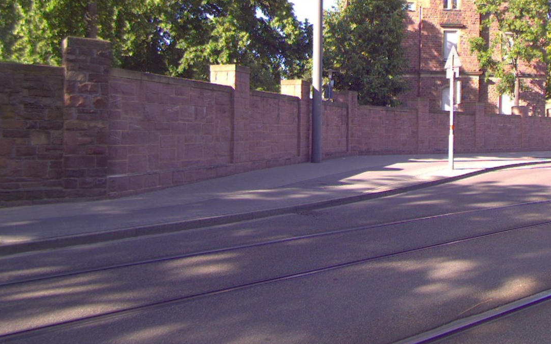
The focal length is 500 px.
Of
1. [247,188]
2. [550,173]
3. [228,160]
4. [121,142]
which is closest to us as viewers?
[121,142]

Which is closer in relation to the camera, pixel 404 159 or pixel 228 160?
pixel 228 160

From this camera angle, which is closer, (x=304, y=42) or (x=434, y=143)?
(x=434, y=143)

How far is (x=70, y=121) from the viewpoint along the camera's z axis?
9.07m

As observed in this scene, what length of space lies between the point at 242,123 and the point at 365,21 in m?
16.1

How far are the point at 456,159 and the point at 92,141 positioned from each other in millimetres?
14001

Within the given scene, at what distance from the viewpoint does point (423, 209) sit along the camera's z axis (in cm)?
903

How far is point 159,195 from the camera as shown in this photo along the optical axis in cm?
965

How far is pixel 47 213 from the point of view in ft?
25.9

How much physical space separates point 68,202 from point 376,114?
15737 mm

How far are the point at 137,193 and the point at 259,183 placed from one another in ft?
8.62

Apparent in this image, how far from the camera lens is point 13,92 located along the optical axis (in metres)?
8.74

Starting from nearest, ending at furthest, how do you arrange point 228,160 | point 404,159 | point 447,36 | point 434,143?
point 228,160 → point 404,159 → point 434,143 → point 447,36

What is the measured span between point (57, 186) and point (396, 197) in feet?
21.0

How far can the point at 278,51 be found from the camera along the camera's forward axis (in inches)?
1479

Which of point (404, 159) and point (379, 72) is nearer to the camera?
point (404, 159)

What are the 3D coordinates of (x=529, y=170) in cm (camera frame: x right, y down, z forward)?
(835, -1, 1594)

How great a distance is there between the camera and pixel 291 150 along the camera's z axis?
16448 mm

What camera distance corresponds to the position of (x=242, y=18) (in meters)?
32.9

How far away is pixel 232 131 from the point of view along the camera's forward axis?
13.0 meters

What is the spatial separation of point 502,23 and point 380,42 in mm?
17401

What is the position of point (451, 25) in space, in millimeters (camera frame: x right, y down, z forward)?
(15145, -12100, 41357)

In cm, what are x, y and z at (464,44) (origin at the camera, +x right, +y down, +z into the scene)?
(1626, -1049, 4143)
